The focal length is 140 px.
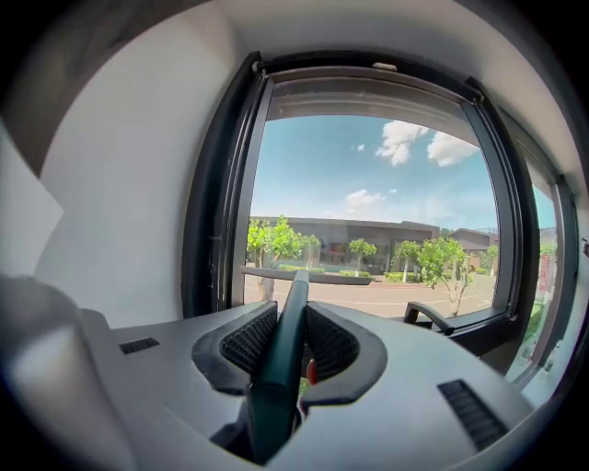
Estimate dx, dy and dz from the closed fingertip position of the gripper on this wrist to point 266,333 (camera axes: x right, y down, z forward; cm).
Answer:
(-1.1, 1.7, -2.2)

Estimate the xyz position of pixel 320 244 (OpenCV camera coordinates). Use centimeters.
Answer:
(6.8, 2.6, 32.6)

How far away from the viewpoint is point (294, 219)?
34.2 cm

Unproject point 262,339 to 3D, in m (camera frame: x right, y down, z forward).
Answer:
(-0.020, 0.071, 0.079)

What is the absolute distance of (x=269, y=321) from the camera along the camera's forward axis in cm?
8.8

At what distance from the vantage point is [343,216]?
320 millimetres

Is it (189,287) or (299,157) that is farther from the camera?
(299,157)

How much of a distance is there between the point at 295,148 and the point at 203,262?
367 mm

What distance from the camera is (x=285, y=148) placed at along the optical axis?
0.36 meters

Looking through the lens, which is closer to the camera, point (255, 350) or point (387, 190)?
point (255, 350)

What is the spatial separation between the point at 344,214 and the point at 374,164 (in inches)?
6.32

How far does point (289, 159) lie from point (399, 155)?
306mm

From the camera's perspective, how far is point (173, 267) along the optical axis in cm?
22.2

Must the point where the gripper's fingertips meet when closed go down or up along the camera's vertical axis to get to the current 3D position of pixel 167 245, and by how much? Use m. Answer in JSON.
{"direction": "up", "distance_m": 0.031}

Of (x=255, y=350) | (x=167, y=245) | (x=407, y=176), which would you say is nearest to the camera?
(x=255, y=350)

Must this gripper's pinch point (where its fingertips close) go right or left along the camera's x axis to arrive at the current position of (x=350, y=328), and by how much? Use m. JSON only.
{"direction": "right", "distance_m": 0.037}

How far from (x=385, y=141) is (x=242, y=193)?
1.334 ft

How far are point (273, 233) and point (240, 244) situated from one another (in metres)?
0.09

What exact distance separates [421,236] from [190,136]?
58.1 centimetres

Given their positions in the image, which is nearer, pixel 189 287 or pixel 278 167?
pixel 189 287

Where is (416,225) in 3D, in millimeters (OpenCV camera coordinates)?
(308, -19, 277)

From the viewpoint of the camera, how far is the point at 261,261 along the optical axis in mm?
343

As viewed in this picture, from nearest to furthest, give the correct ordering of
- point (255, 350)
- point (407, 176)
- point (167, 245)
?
point (255, 350)
point (167, 245)
point (407, 176)

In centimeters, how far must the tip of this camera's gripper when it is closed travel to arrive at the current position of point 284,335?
2.9

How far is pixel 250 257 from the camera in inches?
13.41

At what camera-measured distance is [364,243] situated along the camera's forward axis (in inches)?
11.96

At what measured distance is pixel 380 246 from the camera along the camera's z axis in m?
0.30
